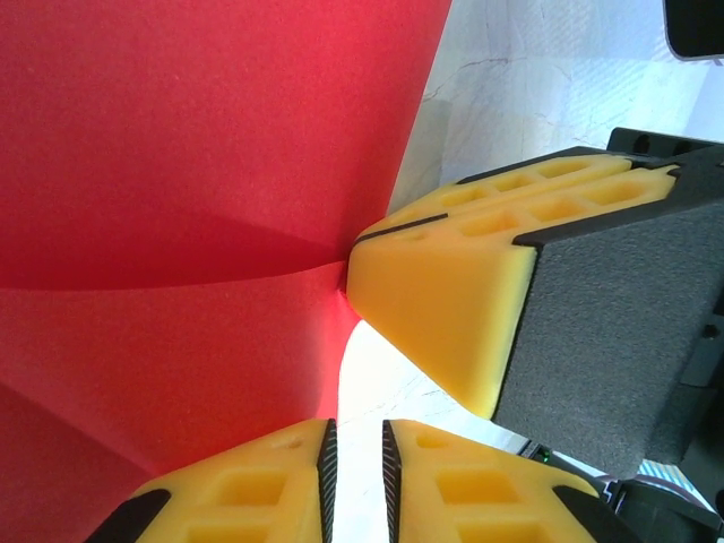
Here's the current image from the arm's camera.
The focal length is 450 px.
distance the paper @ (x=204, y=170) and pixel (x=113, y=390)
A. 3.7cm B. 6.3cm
A.
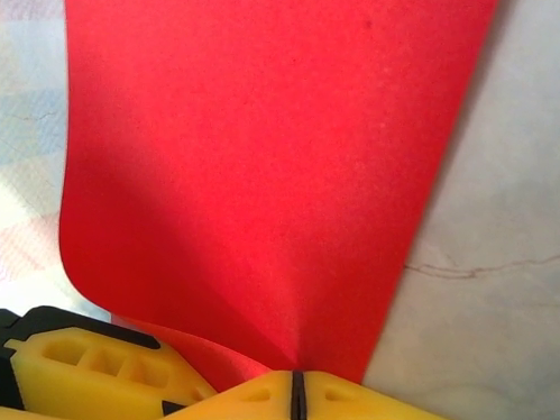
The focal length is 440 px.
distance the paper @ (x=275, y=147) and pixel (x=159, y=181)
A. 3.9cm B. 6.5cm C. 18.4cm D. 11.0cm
A.
